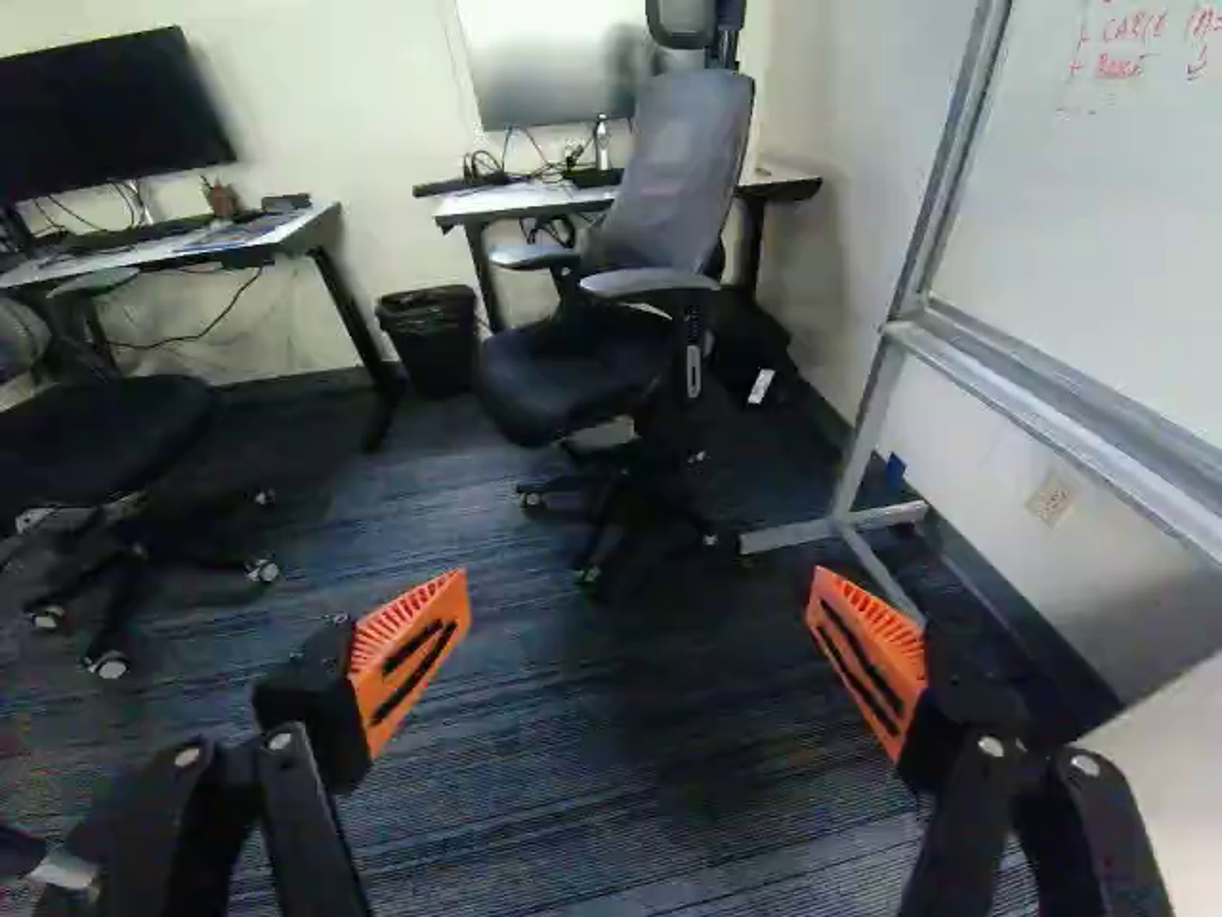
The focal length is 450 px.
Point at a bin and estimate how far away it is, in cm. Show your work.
Position in the image: (430, 339)
Edge pixels: (423, 290), (437, 398)
Apparent span = sqrt((437 - 423)**2 + (398 - 290)**2) = 109 px
Actual span ~ 43.9 cm
Distance = focal length * actual span / apparent span = 450 * 43.9 / 109 = 181.2 cm
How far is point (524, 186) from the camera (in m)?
1.579
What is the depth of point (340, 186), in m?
1.624
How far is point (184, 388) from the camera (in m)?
1.125
